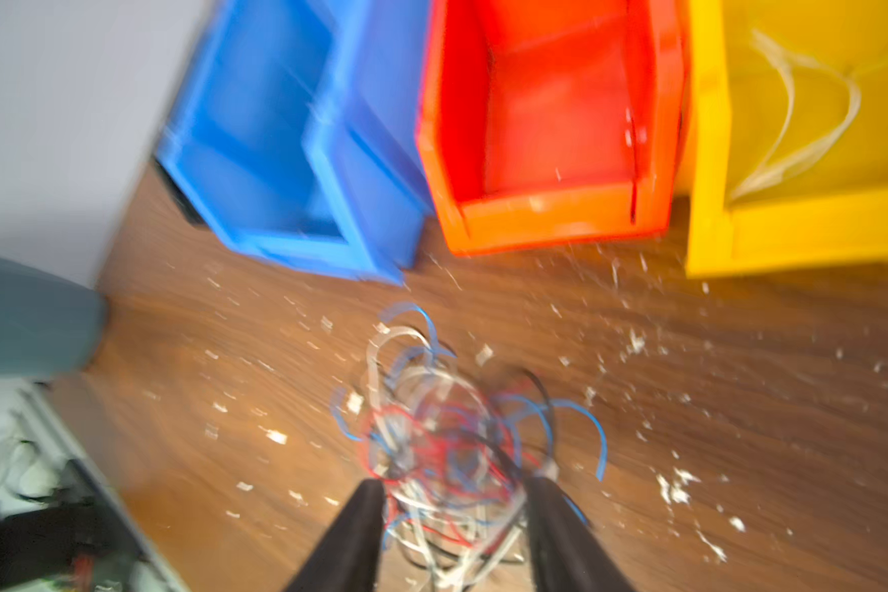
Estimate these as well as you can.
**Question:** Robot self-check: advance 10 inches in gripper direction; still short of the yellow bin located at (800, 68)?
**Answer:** no

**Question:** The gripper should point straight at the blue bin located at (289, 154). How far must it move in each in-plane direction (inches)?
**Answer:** 5.5 inches left, 2.5 inches up

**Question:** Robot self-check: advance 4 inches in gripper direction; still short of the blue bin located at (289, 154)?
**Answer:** yes

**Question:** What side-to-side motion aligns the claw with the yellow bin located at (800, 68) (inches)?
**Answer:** 8.0 inches right

